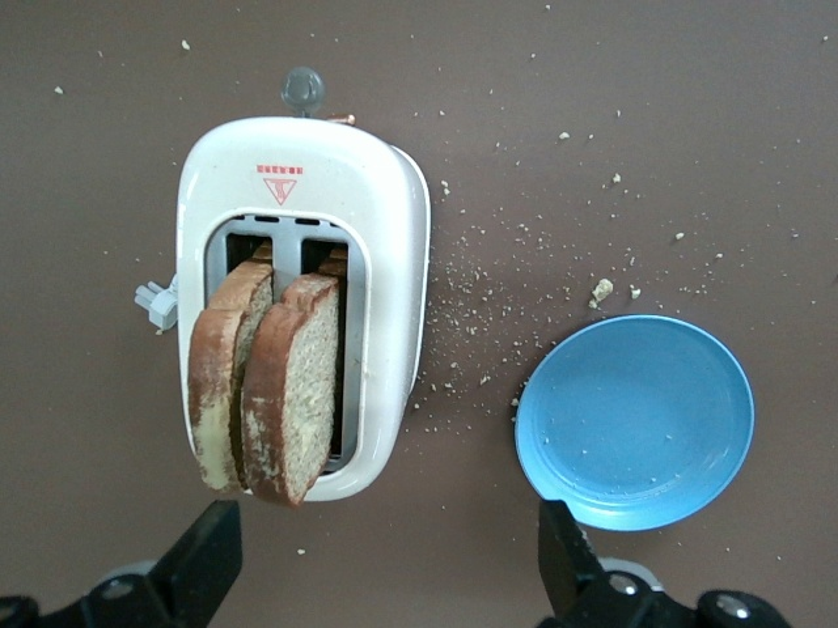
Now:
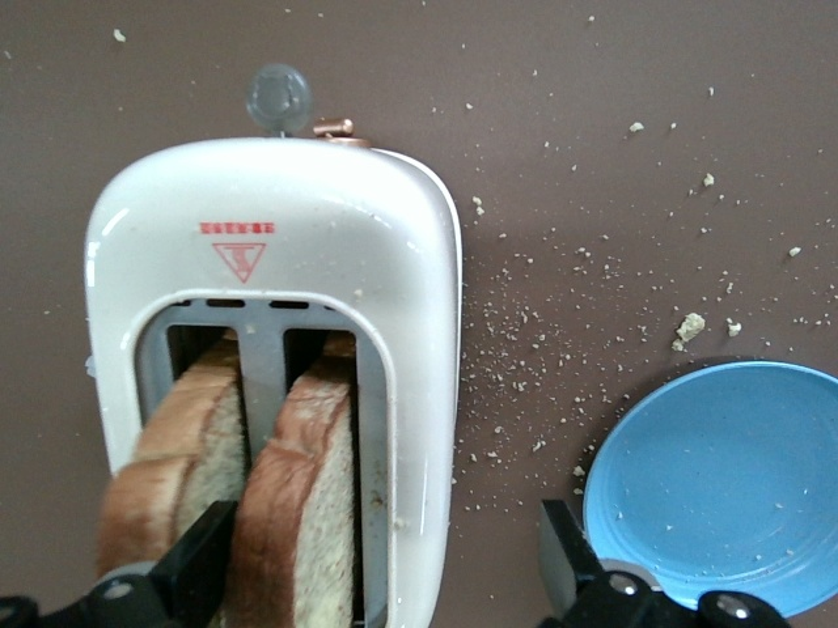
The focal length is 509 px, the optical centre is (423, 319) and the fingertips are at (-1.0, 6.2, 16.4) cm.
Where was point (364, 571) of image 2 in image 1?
[343, 418]
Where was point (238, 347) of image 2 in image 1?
[272, 249]
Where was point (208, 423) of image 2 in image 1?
[254, 296]
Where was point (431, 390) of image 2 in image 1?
[395, 283]
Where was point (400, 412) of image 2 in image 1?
[373, 295]
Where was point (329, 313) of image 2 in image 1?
[332, 228]
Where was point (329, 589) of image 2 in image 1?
[308, 419]
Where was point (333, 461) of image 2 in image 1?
[318, 322]
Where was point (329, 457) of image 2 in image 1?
[315, 318]
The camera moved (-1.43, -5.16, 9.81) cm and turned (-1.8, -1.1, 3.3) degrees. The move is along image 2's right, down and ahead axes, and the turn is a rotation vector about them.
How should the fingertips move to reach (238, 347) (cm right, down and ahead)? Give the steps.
In image 1: (272, 249)
Lens distortion: small
Corrected for the turn = (272, 249) rotated by (1.8, 1.1, -3.3) degrees = (278, 242)
Parallax in y = 242 - 347 = -105 px
Pixels from centre = 242 - 319 = -77 px
Depth = (focal length * move down - pixels from centre * move ahead) / parallax = (509 * (-5.16) - (-77) * 9.81) / (-105) = (-2626.44 - (-755.37)) / (-105) = -1871.07 / (-105) = 17.8 cm
Right of the camera = (x - centre x) * depth / focal length = (238 - 423) * 17.8 / 509 = -6.5 cm
Down from the camera = (y - centre y) * depth / focal length = (347 - 319) * 17.8 / 509 = 1.0 cm
Offset = (right, down, depth) - fingertips = (-6.5, 1.0, 17.8) - (-1.0, 6.2, 16.4) = (-5.5, -5.2, 1.4) cm
Between the fingers? no
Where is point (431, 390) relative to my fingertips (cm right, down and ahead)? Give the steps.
In image 1: (395, 283)
Lens distortion: small
Corrected for the turn = (395, 283) rotated by (1.8, 1.1, -3.3) degrees = (402, 268)
Parallax in y = 268 - 390 = -122 px
Pixels from centre = 268 - 319 = -51 px
Depth = (focal length * move down - pixels from centre * move ahead) / parallax = (509 * (-5.16) - (-51) * 9.81) / (-122) = (-2626.44 - (-500.31)) / (-122) = -2126.13 / (-122) = 17.4 cm
Right of the camera = (x - centre x) * depth / focal length = (431 - 423) * 17.4 / 509 = 0.3 cm
Down from the camera = (y - centre y) * depth / focal length = (390 - 319) * 17.4 / 509 = 2.4 cm
Offset = (right, down, depth) - fingertips = (0.3, 2.4, 17.4) - (-1.0, 6.2, 16.4) = (1.3, -3.8, 1.0) cm
Between the fingers? no
